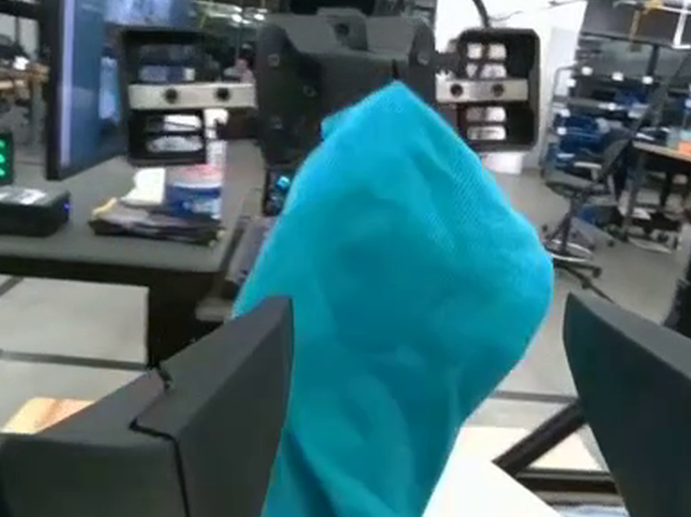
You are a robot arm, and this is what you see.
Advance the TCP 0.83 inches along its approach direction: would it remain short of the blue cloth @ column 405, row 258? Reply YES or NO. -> YES
